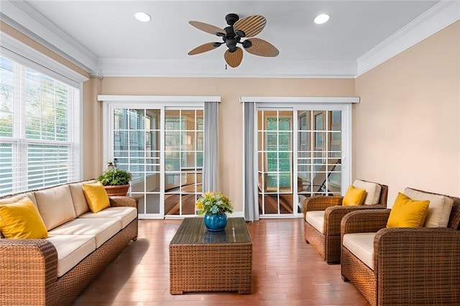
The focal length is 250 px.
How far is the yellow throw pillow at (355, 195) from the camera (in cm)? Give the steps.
Opposite edges: (343, 196), (365, 196)
Real size ≈ 29.2 cm
Apparent size = 365 − 343 = 22 px
Distance = focal length × real size / apparent size = 250 × 29.2 / 22 = 331.8 cm
